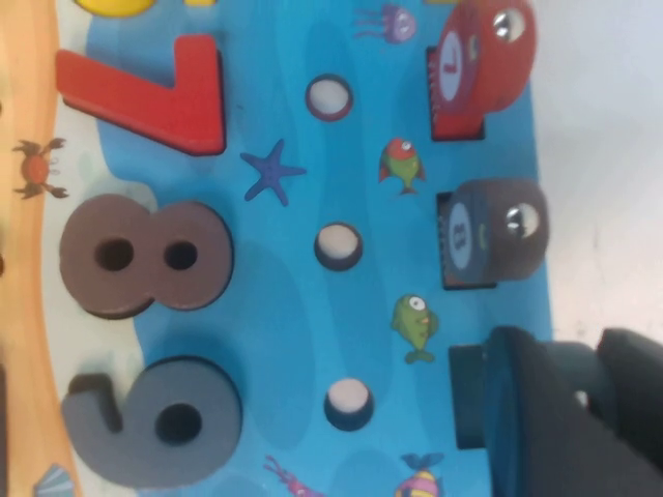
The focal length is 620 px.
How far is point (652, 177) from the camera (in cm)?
17.0
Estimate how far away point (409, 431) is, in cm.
15.2
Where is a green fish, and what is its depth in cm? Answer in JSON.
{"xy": [415, 321], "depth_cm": 15.5}
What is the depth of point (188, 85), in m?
0.15
